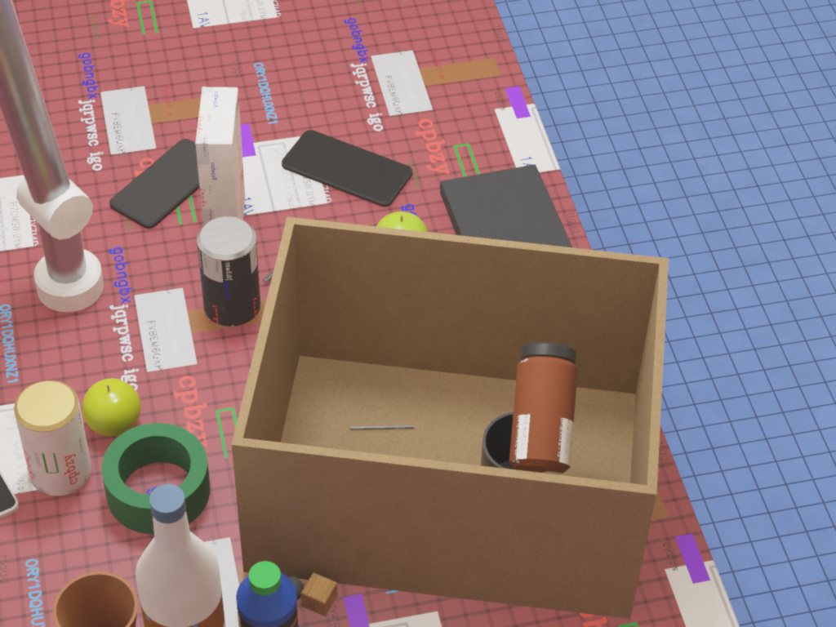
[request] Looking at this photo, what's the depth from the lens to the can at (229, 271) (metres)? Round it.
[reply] 2.0
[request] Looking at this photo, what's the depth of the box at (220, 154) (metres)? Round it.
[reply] 2.0
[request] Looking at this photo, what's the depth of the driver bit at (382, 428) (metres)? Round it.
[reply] 2.0
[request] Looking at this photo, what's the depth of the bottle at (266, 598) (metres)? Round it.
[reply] 1.7
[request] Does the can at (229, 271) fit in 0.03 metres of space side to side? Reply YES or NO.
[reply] NO
